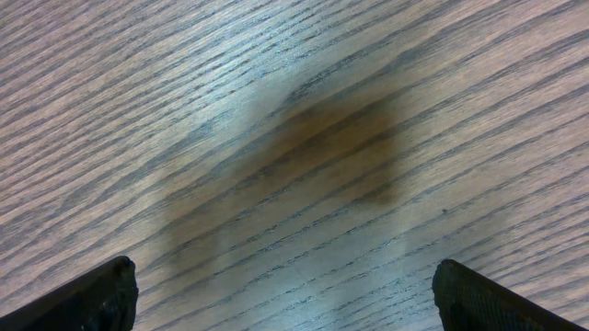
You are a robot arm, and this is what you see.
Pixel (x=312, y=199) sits 12.4 cm from the camera.
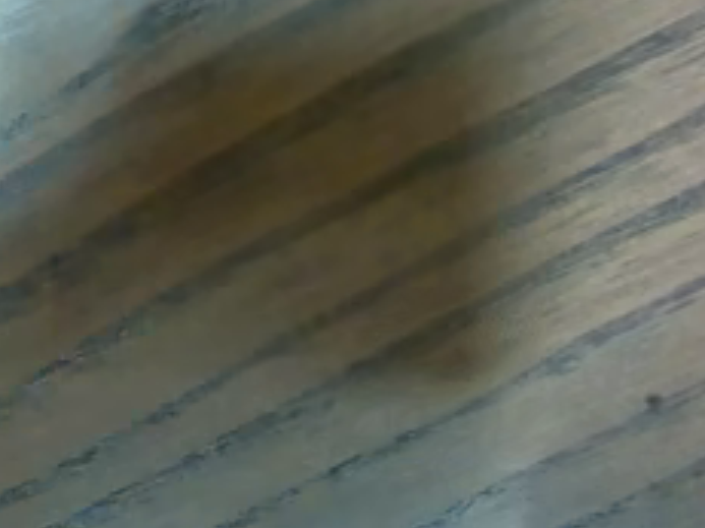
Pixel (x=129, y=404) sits 12.2 cm from the camera.
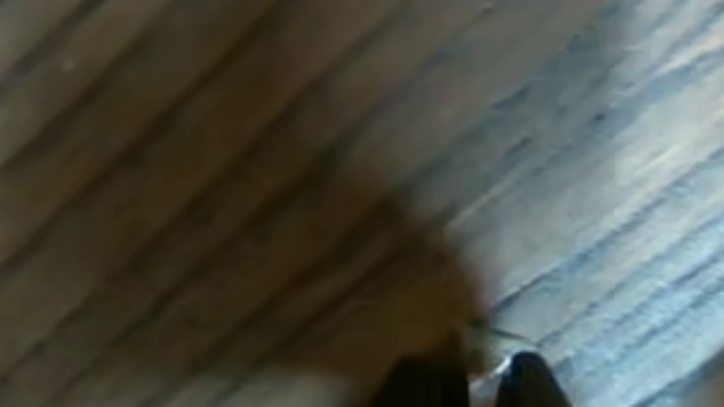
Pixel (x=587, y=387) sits 10.8 cm from the camera.
